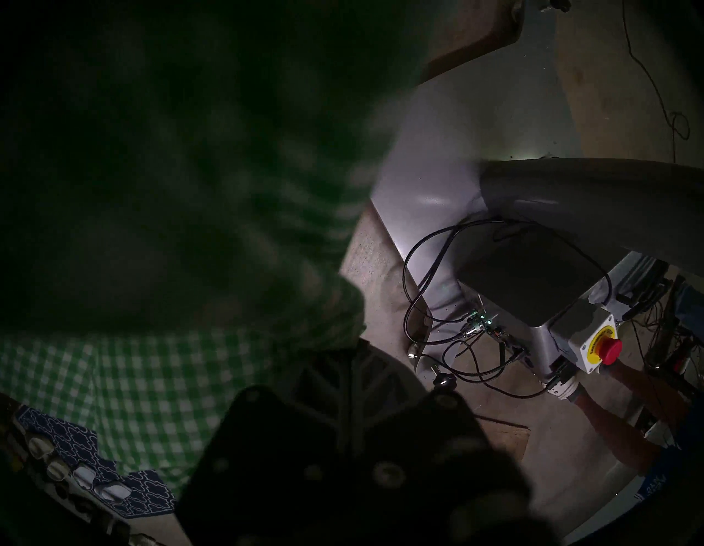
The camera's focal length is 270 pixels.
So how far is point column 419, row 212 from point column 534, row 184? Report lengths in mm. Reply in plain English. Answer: My estimate is 216mm.
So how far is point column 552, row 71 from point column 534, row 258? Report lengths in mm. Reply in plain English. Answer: My estimate is 439mm.
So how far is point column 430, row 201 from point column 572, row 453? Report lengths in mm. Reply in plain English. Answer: My estimate is 1735mm.
